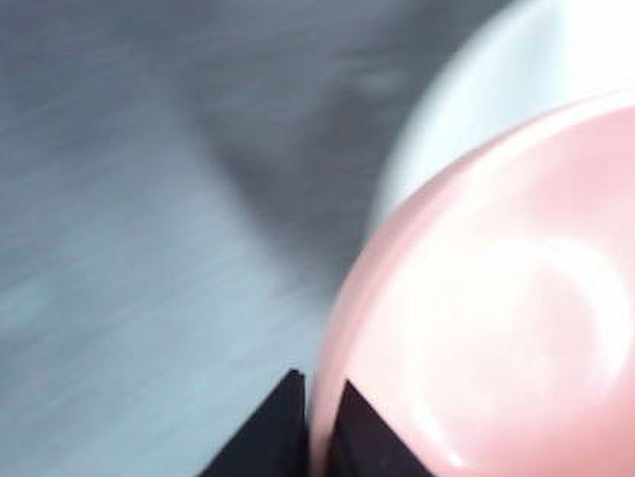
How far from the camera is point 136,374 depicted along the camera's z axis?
0.216 metres

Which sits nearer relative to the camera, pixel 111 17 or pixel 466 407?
pixel 466 407

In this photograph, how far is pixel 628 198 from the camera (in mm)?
150

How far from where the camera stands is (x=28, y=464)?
0.214 metres

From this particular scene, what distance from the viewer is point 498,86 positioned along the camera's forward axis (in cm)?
21.6

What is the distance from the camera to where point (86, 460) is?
0.216 m

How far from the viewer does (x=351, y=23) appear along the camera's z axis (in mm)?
218

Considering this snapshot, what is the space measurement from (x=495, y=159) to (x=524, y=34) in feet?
0.319

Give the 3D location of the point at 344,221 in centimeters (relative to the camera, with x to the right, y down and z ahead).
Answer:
(0.9, -0.5, 22.3)

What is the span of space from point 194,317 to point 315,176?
0.194 feet

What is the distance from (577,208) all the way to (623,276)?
2.3 centimetres

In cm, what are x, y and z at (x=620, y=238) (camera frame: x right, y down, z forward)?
(6.8, 0.0, 15.7)

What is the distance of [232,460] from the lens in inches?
3.56

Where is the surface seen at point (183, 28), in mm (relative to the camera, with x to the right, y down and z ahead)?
(-41, -64, 210)

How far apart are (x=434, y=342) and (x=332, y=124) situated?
9.0 centimetres

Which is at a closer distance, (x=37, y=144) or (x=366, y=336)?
(x=366, y=336)

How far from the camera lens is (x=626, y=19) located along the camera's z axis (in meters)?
0.225

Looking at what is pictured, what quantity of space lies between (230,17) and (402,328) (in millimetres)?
116

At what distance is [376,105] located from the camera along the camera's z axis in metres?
0.222

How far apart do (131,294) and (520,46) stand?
0.142m

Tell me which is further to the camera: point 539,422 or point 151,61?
point 151,61
